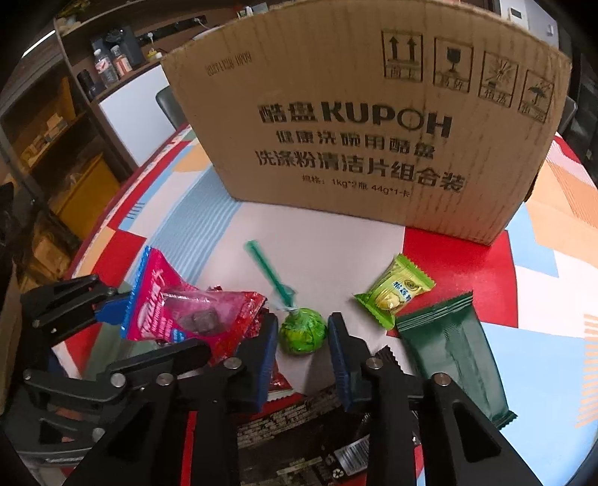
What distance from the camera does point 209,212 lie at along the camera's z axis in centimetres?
21.7

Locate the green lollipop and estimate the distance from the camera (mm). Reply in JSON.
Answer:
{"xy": [302, 331], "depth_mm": 109}

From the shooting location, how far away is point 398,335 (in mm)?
116

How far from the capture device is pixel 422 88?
73 mm

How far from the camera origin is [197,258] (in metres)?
0.185

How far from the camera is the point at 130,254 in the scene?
8.46 inches

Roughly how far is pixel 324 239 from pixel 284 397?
10.9cm

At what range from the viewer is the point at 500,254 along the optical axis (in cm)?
12.6

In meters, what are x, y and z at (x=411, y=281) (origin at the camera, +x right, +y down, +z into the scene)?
(0.066, 0.022, 0.122)

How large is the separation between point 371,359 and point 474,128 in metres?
0.113

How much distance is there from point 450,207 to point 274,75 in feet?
0.415

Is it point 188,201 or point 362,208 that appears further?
point 188,201

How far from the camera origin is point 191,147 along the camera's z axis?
33.7cm

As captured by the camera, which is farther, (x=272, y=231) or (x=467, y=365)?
(x=272, y=231)

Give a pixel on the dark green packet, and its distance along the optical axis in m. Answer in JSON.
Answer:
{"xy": [453, 348], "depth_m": 0.096}

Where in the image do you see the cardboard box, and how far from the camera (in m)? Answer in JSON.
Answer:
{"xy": [374, 123], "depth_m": 0.100}

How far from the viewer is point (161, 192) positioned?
274 mm

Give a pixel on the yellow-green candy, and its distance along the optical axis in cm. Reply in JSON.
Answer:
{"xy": [393, 293], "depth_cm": 11.8}

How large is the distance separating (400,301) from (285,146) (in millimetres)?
115

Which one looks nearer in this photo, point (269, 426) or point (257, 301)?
point (269, 426)

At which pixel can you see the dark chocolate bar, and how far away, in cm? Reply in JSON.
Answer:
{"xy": [299, 423], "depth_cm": 8.7}

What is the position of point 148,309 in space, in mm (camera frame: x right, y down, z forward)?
(-78, 33, 97)
